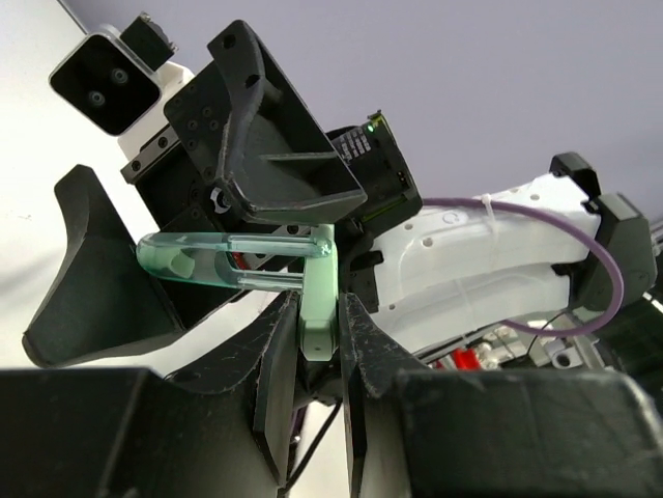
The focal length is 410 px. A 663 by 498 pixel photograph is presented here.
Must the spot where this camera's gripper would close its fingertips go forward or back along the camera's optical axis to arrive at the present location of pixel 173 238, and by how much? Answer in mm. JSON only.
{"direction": "forward", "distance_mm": 25}

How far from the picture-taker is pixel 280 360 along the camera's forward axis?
0.090 m

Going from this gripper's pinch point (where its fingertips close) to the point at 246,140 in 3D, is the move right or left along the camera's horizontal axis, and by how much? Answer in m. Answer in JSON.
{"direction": "left", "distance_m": 0.024}

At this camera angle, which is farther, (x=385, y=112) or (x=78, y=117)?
(x=385, y=112)

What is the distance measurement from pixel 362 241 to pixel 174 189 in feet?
0.423

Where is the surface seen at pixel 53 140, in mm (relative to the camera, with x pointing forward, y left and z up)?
(390, 274, 111)

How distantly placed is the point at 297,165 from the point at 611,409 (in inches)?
5.77

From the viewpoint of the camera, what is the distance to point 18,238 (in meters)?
0.309

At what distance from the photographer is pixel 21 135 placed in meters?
0.361

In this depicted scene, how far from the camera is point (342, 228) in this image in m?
0.283

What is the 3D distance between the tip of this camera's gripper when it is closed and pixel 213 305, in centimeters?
7.2

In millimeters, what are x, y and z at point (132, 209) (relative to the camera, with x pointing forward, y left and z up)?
(437, 220, 50)

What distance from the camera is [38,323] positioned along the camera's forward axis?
130 millimetres

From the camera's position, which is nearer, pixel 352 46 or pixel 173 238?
pixel 173 238

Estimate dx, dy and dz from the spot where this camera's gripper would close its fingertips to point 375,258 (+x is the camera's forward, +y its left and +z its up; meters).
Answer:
(0.151, -0.036, 0.013)

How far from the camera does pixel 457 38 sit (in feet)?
1.816

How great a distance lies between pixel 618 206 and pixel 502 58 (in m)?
0.355

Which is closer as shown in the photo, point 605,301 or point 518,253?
point 518,253

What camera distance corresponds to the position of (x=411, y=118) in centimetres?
60.6

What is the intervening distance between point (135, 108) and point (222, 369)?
200mm

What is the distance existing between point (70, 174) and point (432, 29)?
1.683 ft

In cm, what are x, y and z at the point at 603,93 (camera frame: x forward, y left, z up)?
(56.9, -38.2, 22.8)

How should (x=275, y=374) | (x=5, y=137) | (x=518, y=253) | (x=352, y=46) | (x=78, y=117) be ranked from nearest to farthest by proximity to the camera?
(x=275, y=374)
(x=518, y=253)
(x=5, y=137)
(x=78, y=117)
(x=352, y=46)

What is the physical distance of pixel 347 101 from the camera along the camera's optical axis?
602mm

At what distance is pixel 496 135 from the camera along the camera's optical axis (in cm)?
60.6

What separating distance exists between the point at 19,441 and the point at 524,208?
12.84 inches

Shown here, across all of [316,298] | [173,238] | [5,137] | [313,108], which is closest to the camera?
[316,298]
